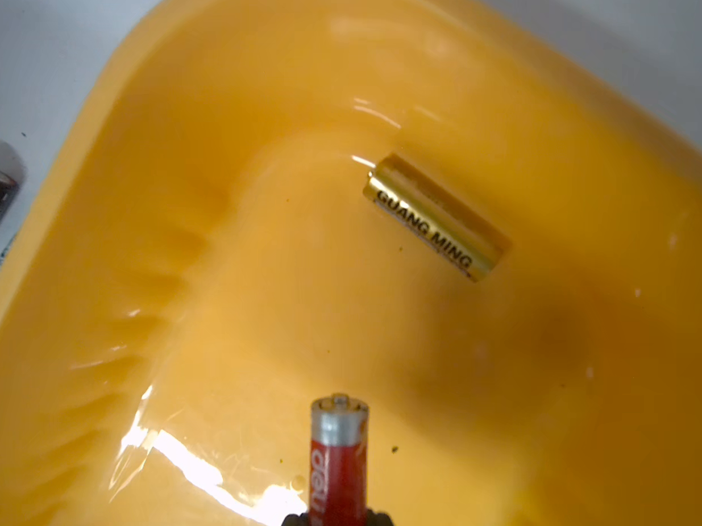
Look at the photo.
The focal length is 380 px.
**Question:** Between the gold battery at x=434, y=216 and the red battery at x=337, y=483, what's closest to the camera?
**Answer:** the red battery

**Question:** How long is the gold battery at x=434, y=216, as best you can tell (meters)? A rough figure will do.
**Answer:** 0.05m

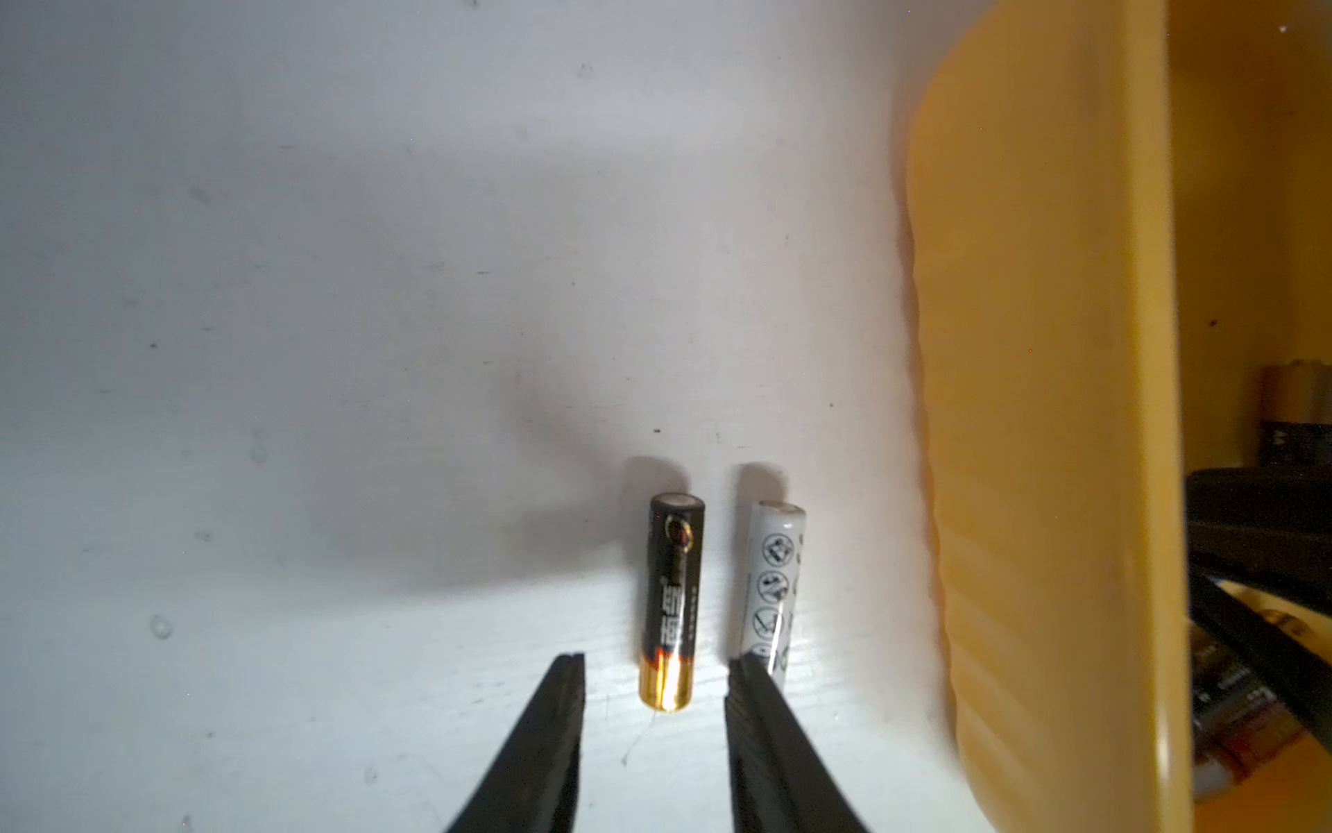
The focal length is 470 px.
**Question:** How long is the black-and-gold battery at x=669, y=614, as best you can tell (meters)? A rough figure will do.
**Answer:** 0.05m

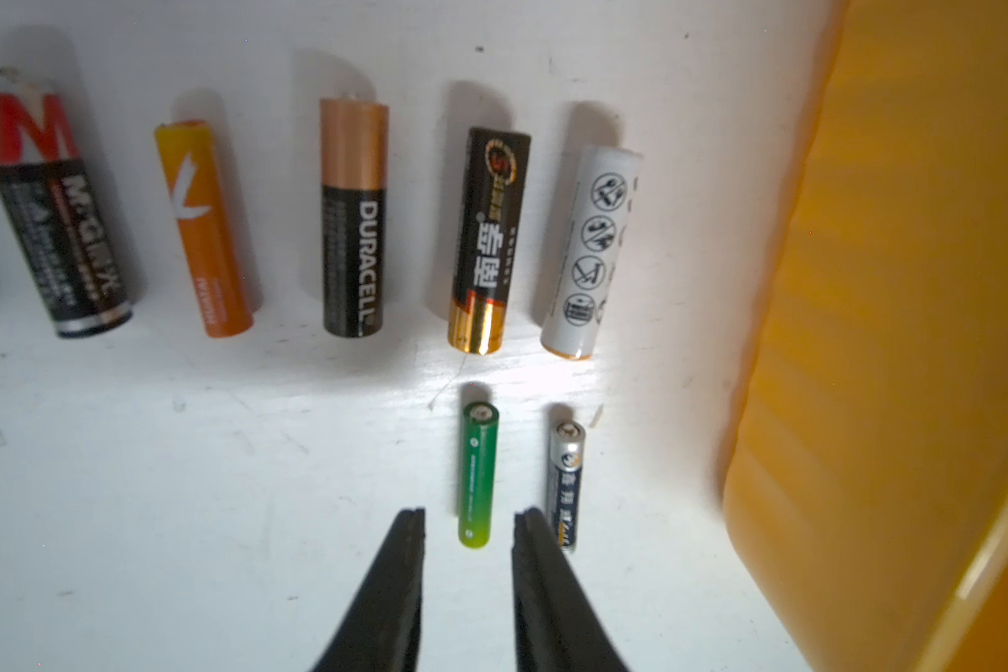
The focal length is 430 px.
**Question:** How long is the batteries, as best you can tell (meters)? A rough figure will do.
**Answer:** 0.05m

